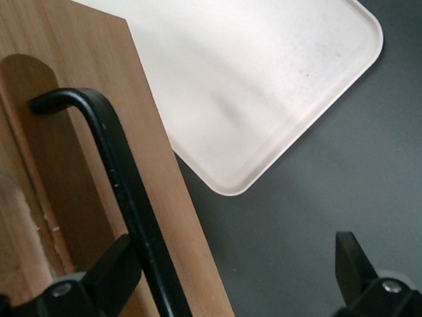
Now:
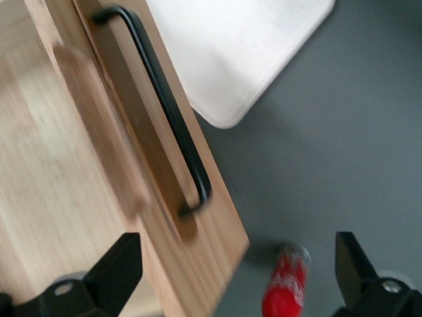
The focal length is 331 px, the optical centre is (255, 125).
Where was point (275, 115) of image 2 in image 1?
[295, 184]
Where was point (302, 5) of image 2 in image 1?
[338, 51]
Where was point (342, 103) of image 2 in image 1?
[383, 176]
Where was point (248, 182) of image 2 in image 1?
[257, 261]
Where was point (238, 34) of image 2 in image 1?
[253, 81]
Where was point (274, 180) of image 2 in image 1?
[289, 262]
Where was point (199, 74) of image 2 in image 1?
[202, 126]
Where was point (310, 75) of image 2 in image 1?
[343, 139]
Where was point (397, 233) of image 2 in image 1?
out of view
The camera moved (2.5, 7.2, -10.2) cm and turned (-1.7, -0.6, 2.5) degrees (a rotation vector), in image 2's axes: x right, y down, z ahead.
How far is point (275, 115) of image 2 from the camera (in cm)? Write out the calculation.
Match in image 1: (295, 184)
Lens distortion: small
Without the rotation = (295, 184) rotated by (1.7, 0.6, -2.5) degrees = (301, 172)
Shift in y = 172 - 115 = 57 px
Pixels from centre = 172 - 125 = 47 px
Depth = (focal length * move down - pixels from centre * move ahead) / shift = (331 * 7.2 - 47 * (-10.2)) / 57 = (2383.2 - (-479.4)) / 57 = 2862.6 / 57 = 50.2 cm
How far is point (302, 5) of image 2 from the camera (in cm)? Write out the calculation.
Match in image 1: (338, 51)
Lens distortion: small
Without the rotation = (338, 51) rotated by (1.7, 0.6, -2.5) degrees = (339, 37)
Shift in x = 339 - 302 = 37 px
Pixels from centre = 339 - 255 = 84 px
Depth = (focal length * move right - pixels from centre * move ahead) / shift = (331 * 2.5 - 84 * (-10.2)) / 37 = (827.5 - (-856.8)) / 37 = 1684.3 / 37 = 45.5 cm
